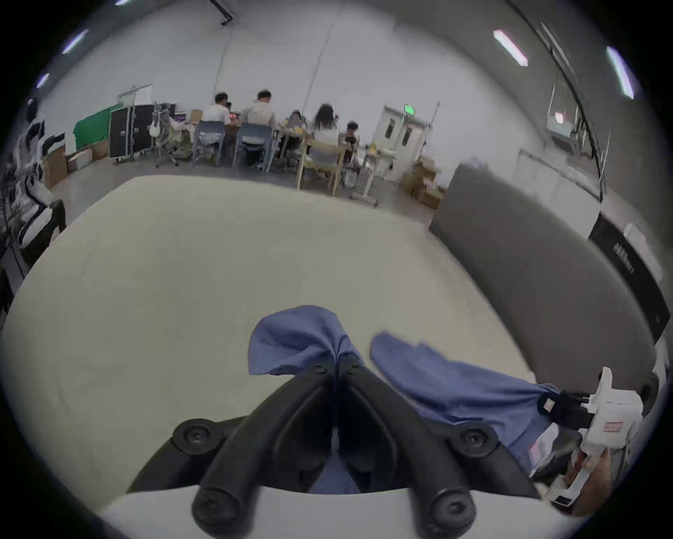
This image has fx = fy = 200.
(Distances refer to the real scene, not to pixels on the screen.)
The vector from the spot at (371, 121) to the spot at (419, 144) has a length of 170 cm.
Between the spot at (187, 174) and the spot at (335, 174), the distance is 224 cm.
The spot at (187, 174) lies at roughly 218 cm from the camera.
